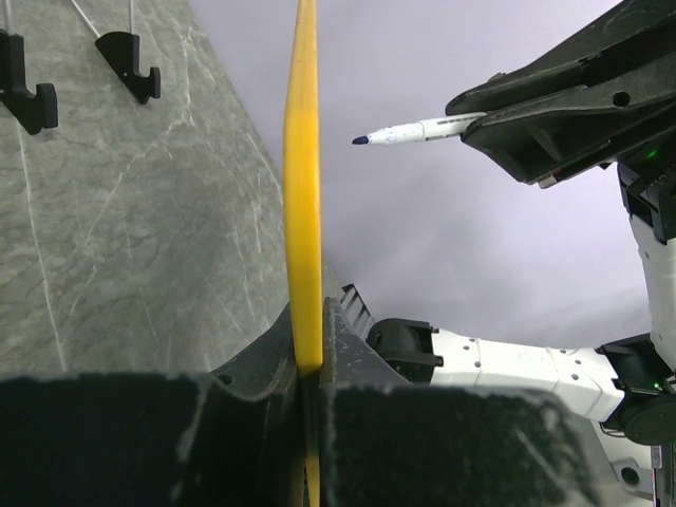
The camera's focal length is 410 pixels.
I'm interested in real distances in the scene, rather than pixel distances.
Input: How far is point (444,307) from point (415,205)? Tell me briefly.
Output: Point (444,307) and point (415,205) are 7.7in apart.
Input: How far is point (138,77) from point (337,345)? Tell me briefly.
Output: Point (138,77) and point (337,345) are 17.4in apart.
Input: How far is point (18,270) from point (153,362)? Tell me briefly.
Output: Point (18,270) and point (153,362) are 4.4in apart.
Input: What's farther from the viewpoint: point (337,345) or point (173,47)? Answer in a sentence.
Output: In this photo, of point (337,345) and point (173,47), the more distant one is point (173,47).
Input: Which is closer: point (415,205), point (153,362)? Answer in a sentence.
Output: Of point (415,205) and point (153,362), the lower depth value goes to point (153,362).
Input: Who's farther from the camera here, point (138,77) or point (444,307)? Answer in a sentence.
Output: Of point (138,77) and point (444,307), the more remote from the camera is point (444,307).
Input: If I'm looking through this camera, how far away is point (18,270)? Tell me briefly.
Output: The z-distance from the camera to point (18,270) is 10.1in.
